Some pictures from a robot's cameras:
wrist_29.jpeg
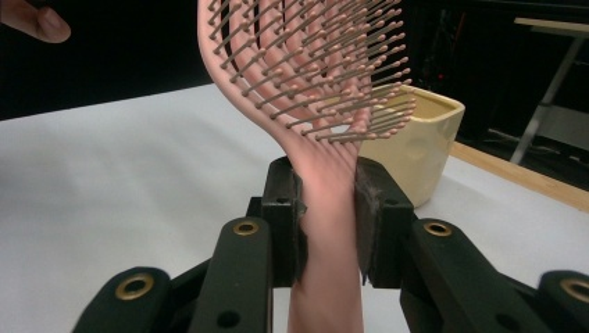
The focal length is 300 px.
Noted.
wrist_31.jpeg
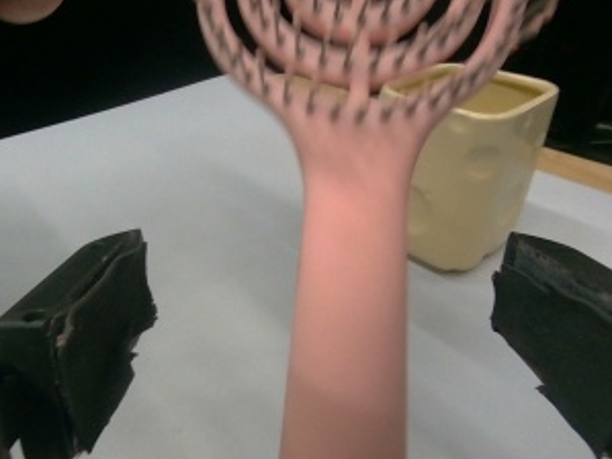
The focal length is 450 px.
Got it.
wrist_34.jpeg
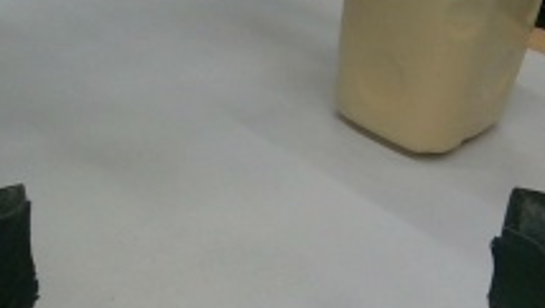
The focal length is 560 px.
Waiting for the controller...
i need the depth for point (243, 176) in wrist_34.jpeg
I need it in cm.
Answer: 30.5 cm.
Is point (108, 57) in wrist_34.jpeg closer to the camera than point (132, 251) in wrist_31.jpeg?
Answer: No.
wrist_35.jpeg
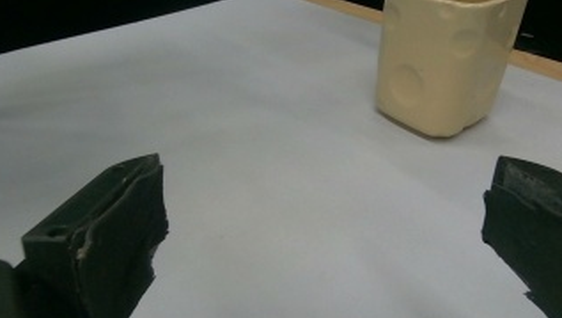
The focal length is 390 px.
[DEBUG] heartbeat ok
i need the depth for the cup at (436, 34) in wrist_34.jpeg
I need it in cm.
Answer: 27.9 cm.
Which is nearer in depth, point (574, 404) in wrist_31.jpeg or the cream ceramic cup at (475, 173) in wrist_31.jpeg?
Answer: Point (574, 404) in wrist_31.jpeg.
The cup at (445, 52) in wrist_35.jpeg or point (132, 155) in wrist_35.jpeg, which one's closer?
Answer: The cup at (445, 52) in wrist_35.jpeg.
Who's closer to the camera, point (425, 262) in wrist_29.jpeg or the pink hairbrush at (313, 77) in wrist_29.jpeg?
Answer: Point (425, 262) in wrist_29.jpeg.
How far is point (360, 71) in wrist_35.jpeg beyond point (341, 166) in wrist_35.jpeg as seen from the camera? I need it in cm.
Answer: 12.3 cm.
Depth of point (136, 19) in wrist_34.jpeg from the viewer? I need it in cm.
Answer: 48.8 cm.
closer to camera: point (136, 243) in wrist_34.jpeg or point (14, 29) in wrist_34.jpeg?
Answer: Point (136, 243) in wrist_34.jpeg.
